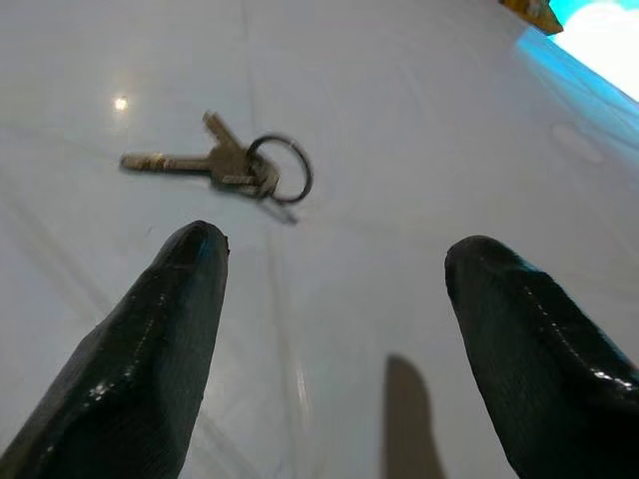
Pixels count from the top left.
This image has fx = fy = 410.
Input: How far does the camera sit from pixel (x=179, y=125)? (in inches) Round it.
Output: About 6 inches.
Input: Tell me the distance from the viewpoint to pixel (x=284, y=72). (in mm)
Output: Maybe 219 millimeters.
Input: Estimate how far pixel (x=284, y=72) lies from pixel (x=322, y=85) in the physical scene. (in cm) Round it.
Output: Roughly 2 centimeters in a straight line.
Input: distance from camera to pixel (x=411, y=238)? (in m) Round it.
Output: Around 0.17 meters.
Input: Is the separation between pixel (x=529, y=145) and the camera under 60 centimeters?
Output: yes
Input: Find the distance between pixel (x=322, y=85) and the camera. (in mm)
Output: Its depth is about 224 millimeters.
